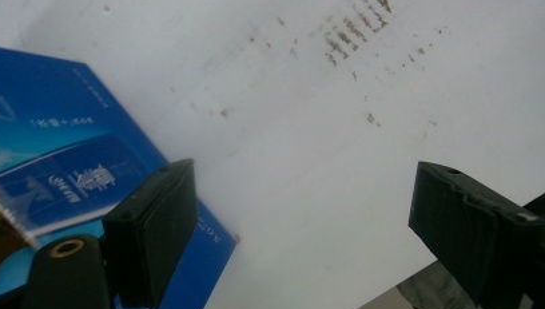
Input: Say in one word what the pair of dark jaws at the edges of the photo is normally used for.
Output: Gripping
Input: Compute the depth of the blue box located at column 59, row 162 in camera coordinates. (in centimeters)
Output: The depth is 18.9 centimeters.
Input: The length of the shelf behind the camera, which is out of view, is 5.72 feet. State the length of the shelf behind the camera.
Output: 5.72 feet
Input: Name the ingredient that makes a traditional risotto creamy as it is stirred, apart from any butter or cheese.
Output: Starch from the rice
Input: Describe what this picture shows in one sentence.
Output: A blue printed box lies on a scuffed white surface, with two dark gripper fingers reaching in from the left and right.
